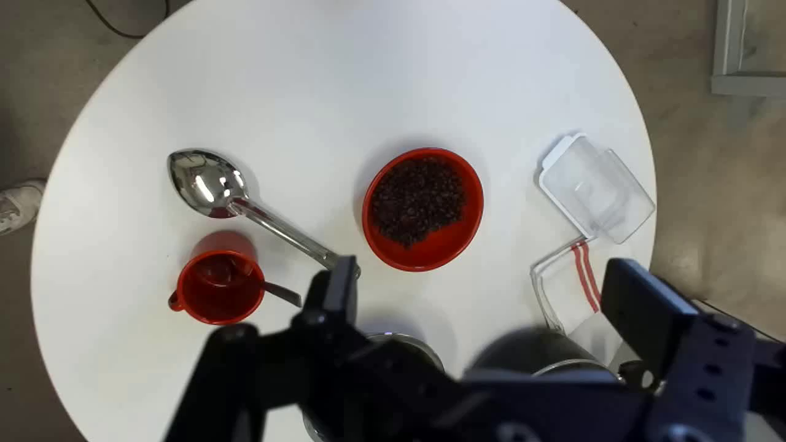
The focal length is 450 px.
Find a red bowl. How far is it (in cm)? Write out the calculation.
Position in the image: (432, 252)
Edge pixels: (376, 255), (468, 163)
Size in the image = sqrt((468 - 376)^2 + (255 - 163)^2) = 130 px
Physical size: about 16.4 cm
Depth = focal length * physical size / size in the image = 450 * 16.4 / 130 = 56.8 cm
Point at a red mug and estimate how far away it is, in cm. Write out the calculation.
Position in the image: (219, 292)
Edge pixels: (205, 322), (243, 235)
Size in the image = sqrt((243 - 205)^2 + (322 - 235)^2) = 95 px
Physical size: about 11.1 cm
Depth = focal length * physical size / size in the image = 450 * 11.1 / 95 = 52.6 cm
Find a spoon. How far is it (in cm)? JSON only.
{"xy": [209, 182], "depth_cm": 52.2}
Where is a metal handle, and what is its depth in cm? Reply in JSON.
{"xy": [241, 206], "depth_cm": 53.2}
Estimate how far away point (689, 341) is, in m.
0.10
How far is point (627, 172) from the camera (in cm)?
67.1
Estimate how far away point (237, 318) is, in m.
0.53
